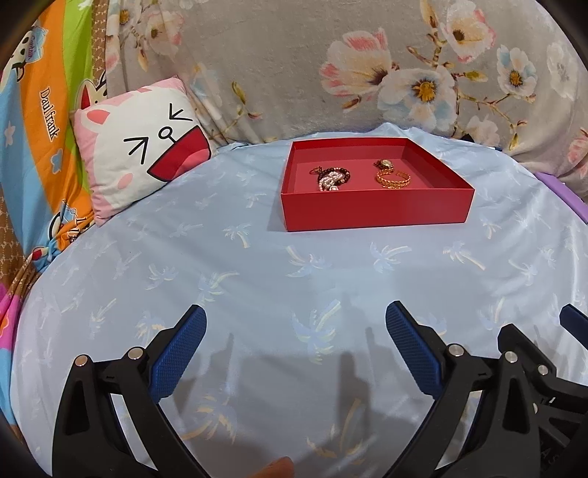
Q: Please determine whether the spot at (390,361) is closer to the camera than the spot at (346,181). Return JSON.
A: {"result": true}
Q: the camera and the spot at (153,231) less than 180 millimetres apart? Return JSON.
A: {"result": false}
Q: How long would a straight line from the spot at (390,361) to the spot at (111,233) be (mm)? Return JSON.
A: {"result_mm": 470}
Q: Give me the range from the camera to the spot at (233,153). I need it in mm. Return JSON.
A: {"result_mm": 502}
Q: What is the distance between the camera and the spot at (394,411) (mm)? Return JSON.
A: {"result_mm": 99}
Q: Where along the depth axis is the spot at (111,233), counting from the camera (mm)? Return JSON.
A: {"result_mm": 328}
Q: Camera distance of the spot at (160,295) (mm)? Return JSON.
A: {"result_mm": 198}
